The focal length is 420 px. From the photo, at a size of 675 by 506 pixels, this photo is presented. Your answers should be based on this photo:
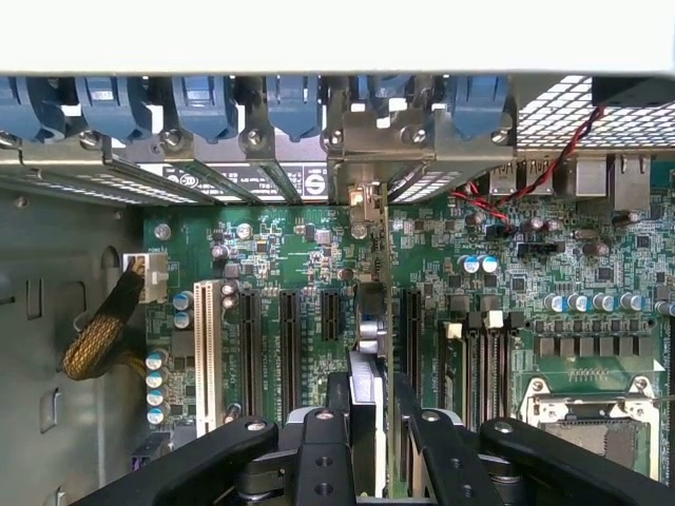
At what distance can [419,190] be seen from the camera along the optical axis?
0.507ft

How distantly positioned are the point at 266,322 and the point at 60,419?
9.4 centimetres

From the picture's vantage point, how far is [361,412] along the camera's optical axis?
0.121 m

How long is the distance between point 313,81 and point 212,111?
23 millimetres

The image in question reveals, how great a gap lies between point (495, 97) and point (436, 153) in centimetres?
2.0

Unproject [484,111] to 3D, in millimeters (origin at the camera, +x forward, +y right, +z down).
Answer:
(91, 33, -32)

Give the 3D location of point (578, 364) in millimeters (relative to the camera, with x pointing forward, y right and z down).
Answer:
(217, 127, 56)

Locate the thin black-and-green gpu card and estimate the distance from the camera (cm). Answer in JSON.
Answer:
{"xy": [366, 368], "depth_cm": 14.2}

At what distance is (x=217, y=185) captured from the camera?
151 millimetres

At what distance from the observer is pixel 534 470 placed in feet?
0.298

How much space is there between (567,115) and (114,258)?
198mm

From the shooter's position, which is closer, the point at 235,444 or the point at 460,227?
the point at 235,444

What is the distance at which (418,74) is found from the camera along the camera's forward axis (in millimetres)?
63

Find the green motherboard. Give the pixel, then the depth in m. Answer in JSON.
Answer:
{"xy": [306, 253], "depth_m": 0.214}

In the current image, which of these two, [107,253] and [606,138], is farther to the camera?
[107,253]

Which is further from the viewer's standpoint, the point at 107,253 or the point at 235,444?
the point at 107,253

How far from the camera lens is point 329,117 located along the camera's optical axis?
0.333 ft

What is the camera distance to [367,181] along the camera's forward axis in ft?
0.466

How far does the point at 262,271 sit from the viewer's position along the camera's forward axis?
0.698ft
